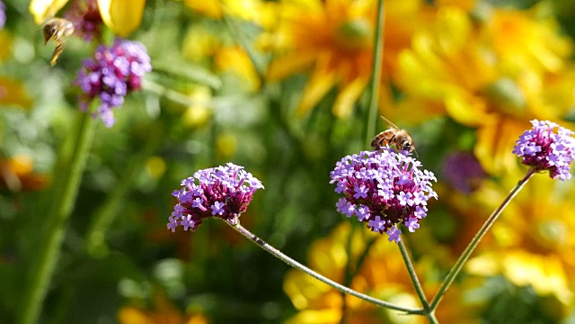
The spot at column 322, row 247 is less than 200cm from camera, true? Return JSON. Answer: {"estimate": true}
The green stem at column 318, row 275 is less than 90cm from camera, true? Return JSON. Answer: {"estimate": true}
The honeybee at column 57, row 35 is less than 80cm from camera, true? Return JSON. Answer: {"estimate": true}
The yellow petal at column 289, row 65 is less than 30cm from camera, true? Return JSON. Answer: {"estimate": false}
